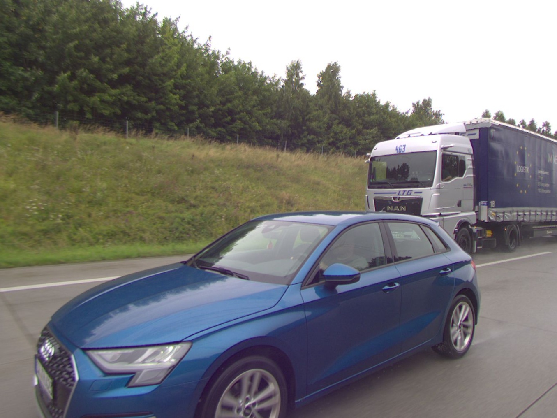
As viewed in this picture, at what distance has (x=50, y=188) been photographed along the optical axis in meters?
16.0

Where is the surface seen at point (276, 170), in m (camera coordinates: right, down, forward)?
(-0.10, -2.57, 27.99)

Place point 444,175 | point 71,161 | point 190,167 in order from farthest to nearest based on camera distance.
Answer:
1. point 190,167
2. point 71,161
3. point 444,175

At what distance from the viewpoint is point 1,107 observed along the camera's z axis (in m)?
29.0

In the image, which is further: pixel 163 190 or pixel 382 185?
pixel 163 190

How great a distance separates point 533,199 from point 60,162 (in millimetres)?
18425

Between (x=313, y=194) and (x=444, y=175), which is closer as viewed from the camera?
(x=444, y=175)

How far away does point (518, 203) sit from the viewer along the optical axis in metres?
13.6

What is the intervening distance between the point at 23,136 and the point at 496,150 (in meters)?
20.2

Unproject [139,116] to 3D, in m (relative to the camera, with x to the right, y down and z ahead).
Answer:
(-11.46, -7.34, 33.59)

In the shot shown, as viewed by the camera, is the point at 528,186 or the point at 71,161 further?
the point at 71,161

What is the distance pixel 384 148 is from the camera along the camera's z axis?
12.3m

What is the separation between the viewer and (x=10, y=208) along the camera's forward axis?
1428 centimetres

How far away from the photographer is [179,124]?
38858 mm

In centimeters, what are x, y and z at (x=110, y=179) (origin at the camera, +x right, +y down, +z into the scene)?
(-750, -127, 1828)

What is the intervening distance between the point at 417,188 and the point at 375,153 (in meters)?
2.15

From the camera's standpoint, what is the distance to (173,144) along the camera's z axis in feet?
87.0

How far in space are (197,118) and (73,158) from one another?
19.9 metres

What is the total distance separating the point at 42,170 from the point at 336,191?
58.0ft

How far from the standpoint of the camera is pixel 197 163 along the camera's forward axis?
23.1 meters

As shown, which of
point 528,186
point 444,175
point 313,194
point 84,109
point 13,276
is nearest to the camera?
point 13,276

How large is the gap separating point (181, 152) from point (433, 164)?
16722mm

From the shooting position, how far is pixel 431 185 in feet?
35.4
